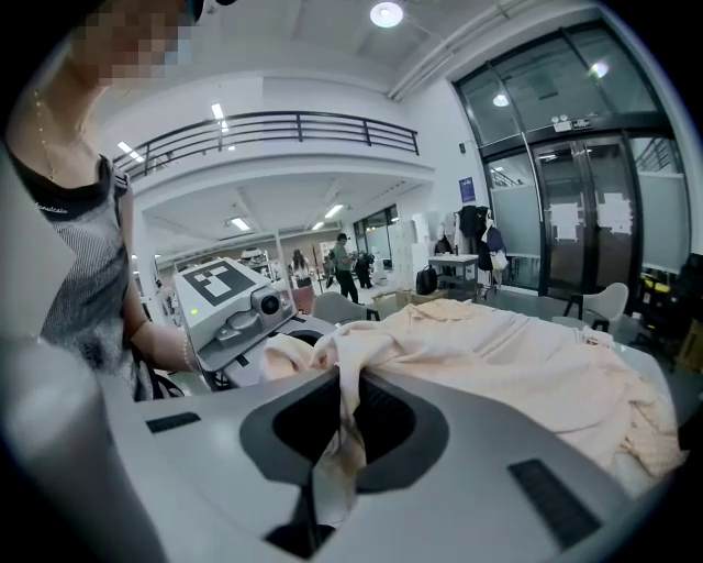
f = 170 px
Q: Is the surface at (x=406, y=254) nearer to the camera than the surface at (x=442, y=206), or the other way round?
A. the surface at (x=442, y=206)
B. the surface at (x=406, y=254)
A: A. the surface at (x=442, y=206)
Q: Is the surface at (x=290, y=174) nearer to the camera than the surface at (x=414, y=151), or the other way round?
A. the surface at (x=290, y=174)
B. the surface at (x=414, y=151)
A: A. the surface at (x=290, y=174)
Q: Is the surface at (x=336, y=179) nearer to the camera than the surface at (x=358, y=144), or the other way round?
A. the surface at (x=358, y=144)
B. the surface at (x=336, y=179)
A: A. the surface at (x=358, y=144)
Q: How far does the camera sit from the surface at (x=287, y=192)?
A. 3.2 m
B. 5.2 m
A: A. 3.2 m
Q: From the surface at (x=287, y=192), how far is the surface at (x=414, y=151)?
A. 1.7 m
B. 8.4 m
C. 2.9 m
D. 5.0 m
A: C. 2.9 m
